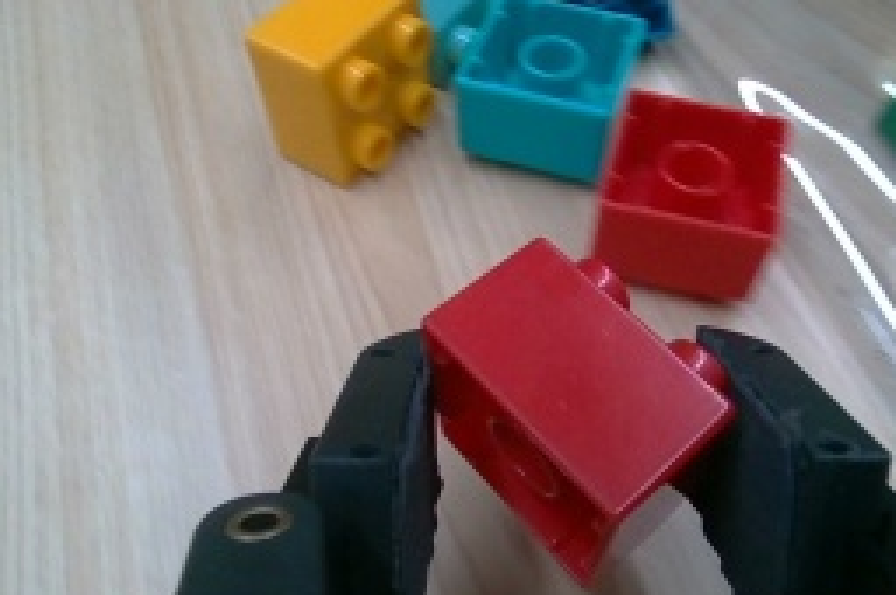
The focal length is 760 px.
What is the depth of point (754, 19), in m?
0.196
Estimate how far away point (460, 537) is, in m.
0.125
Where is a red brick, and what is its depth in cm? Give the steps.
Location: (575, 397)
Opposite edges: (449, 302), (665, 486)
Span in the image = sqrt((665 - 449)^2 + (486 - 302)^2) = 284 px
Physical span ≈ 3.2 cm
Depth = focal length * physical span / span in the image = 760 * 3.2 / 284 = 8.6 cm
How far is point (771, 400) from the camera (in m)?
0.079
